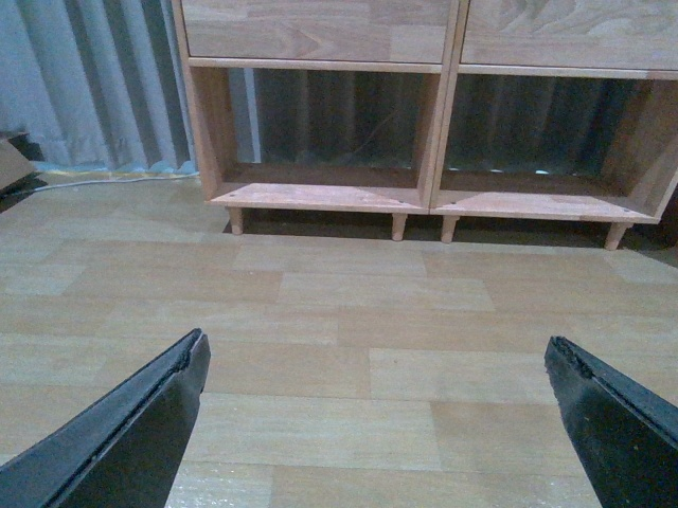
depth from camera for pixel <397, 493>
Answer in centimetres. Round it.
About 59 cm.
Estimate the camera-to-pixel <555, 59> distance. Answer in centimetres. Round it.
About 89 cm.
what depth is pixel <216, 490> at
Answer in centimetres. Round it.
About 59 cm.
